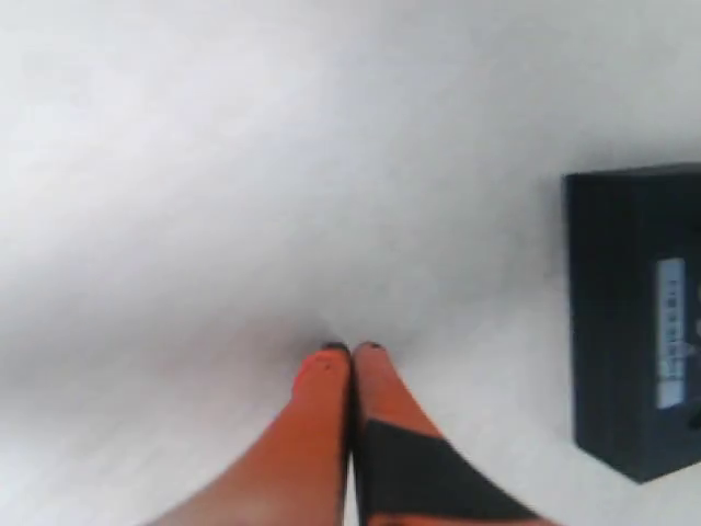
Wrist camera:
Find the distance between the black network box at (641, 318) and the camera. ~5.4in
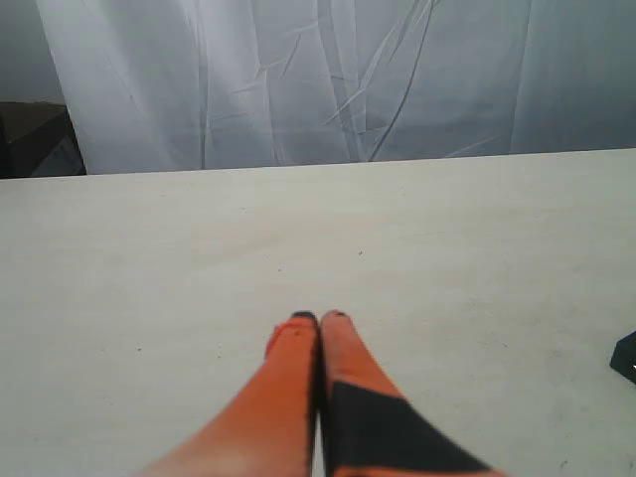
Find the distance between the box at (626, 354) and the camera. ~13.8in
